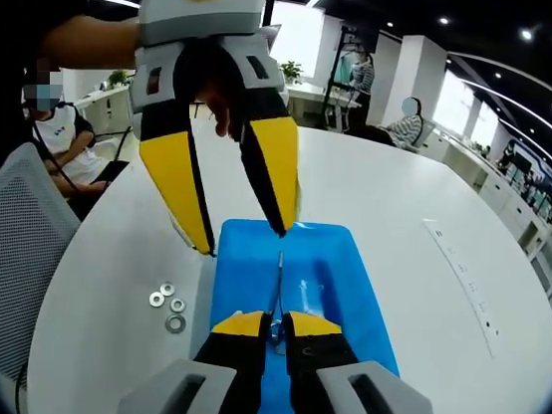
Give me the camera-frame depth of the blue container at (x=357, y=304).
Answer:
6.1 inches
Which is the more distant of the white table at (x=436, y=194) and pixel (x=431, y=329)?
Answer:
the white table at (x=436, y=194)
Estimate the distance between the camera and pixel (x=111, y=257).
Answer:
7.2 inches
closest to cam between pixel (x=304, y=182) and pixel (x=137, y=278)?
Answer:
pixel (x=137, y=278)
